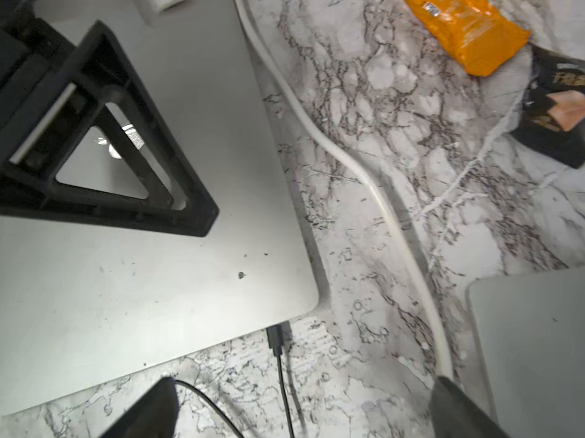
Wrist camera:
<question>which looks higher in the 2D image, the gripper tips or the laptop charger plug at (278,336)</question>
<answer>the laptop charger plug at (278,336)</answer>
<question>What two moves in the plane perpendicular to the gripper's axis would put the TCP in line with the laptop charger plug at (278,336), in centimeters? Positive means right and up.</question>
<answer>[-1.9, -6.2]</answer>
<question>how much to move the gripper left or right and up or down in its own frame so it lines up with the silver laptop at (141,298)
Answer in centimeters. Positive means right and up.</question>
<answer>[-11.0, -4.6]</answer>
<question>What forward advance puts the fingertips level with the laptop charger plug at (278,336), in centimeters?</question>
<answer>8.5</answer>
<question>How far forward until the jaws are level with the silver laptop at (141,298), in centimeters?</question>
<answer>9.9</answer>
